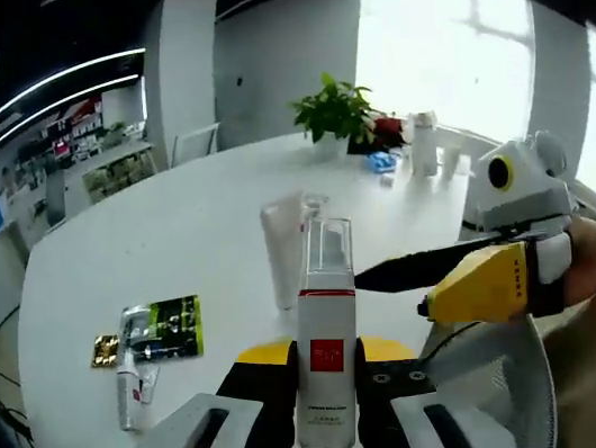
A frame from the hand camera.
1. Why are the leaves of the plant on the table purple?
They're green, not purple.
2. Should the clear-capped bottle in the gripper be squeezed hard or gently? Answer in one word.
Gently
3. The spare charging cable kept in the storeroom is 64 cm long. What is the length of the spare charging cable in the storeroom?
64 cm
4. Need depth of the spot at column 159, row 232 from the camera. Roughly is fine.
Roughly 54 centimetres.
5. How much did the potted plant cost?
I can't tell its price from a photo.
6. Can you tell how far the spot at column 180, row 110 is from the camera? Roughly is fine.
Roughly 221 centimetres.
7. Estimate how far from the lens the spot at column 162, row 328 is. Roughly is fine.
Roughly 30 centimetres.
8. Check whether the distance from the camera to the potted plant at column 336, row 108 is below 60 centimetres. Answer yes or no.
No.
